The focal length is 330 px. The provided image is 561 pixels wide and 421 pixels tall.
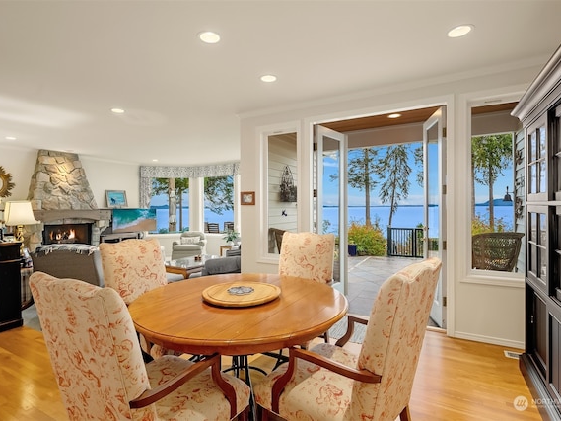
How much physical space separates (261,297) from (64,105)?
11.9ft

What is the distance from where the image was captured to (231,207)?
917 centimetres

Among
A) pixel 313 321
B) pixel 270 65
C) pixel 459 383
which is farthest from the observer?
pixel 270 65

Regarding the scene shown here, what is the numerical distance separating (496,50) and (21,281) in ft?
17.3

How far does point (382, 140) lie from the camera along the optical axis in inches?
211

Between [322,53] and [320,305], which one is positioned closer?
[320,305]

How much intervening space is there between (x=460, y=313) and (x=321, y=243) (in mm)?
1586

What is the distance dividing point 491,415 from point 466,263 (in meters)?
1.45

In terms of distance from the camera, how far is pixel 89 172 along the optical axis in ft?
24.4

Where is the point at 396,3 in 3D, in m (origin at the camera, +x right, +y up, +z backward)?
(0.71, 1.26, -2.00)

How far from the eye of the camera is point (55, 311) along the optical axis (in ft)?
3.67

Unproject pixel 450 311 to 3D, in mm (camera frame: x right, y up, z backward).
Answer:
(1652, -981, -3226)

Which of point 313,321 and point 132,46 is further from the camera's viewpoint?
point 132,46

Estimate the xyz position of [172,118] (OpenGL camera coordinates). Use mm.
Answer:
(-1527, 1290, -4535)

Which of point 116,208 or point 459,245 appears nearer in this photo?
point 459,245

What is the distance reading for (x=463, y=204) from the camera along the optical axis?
3.15m

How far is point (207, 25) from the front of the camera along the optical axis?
2.19 m

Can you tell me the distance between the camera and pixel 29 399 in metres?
2.14

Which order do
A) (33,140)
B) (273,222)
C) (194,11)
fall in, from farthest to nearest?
(33,140) → (273,222) → (194,11)

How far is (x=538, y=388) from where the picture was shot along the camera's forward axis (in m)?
2.10

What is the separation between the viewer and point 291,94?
3575 mm

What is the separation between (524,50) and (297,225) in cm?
262

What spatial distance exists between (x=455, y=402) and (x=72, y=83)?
13.7ft
